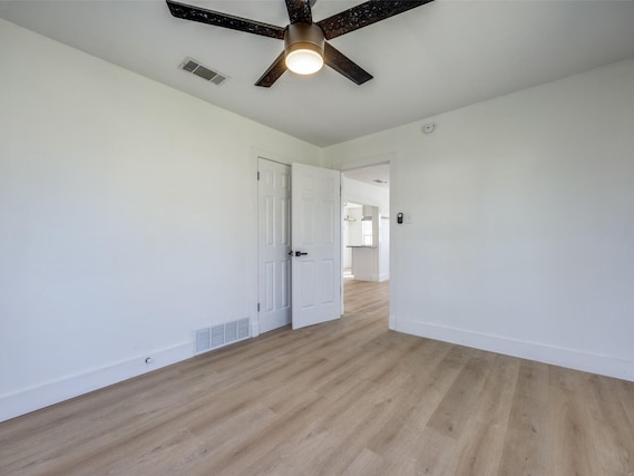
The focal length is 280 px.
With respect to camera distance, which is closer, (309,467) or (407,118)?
(309,467)

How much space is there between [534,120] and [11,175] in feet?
13.9

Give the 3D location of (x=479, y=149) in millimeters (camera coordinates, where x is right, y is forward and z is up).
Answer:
(1730, 2970, 937)

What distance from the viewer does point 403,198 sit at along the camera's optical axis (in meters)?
3.49

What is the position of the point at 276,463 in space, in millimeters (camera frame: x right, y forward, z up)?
(-212, 1472, -1188)

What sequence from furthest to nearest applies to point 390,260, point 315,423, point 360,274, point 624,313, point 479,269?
1. point 360,274
2. point 390,260
3. point 479,269
4. point 624,313
5. point 315,423

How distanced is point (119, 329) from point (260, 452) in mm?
1601

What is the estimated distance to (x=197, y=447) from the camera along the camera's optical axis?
1.59 metres

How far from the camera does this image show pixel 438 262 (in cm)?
323

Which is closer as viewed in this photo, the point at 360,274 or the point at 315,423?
the point at 315,423

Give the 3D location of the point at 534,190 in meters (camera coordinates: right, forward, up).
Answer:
(2.06, 2.65, 0.46)

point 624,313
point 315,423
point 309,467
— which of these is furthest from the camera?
point 624,313

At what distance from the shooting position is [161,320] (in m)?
2.59

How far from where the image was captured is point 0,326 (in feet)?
5.97

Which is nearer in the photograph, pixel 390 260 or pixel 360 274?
pixel 390 260

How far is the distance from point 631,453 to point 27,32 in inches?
179

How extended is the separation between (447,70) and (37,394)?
3990 mm

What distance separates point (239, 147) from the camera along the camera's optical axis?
3.24 metres

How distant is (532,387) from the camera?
7.17 ft

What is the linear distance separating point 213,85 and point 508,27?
2.38 meters

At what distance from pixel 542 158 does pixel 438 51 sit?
1445 mm

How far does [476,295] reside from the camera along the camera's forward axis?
2976mm

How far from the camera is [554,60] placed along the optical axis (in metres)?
2.26
